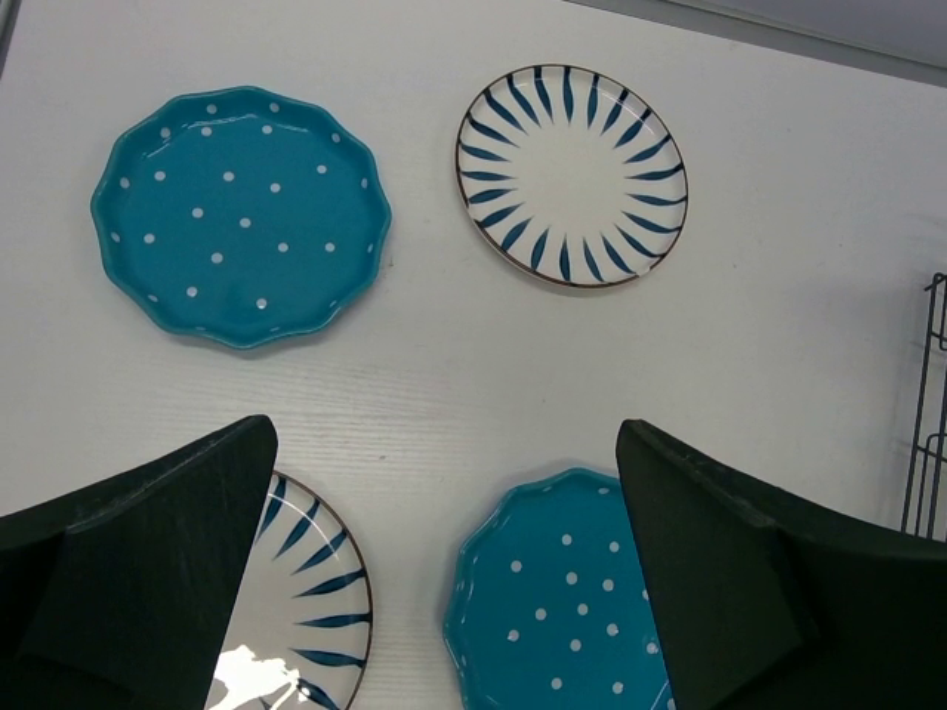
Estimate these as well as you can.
**Would the part of the striped plate located at column 298, row 642 survive a crop that discards the right half of the image?**
Yes

**If the camera were level and pointing due south, would the striped plate located at column 298, row 642 be toward the east or west?**
East

